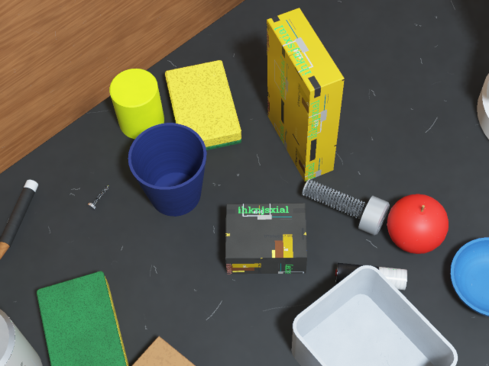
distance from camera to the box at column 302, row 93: 79 centimeters.
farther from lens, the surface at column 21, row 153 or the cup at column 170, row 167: The surface at column 21, row 153.
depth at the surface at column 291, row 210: 85 centimeters.
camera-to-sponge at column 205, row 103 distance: 94 centimeters.
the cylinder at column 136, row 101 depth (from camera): 90 centimeters.
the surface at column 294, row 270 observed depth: 85 centimeters.
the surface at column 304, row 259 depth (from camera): 83 centimeters.
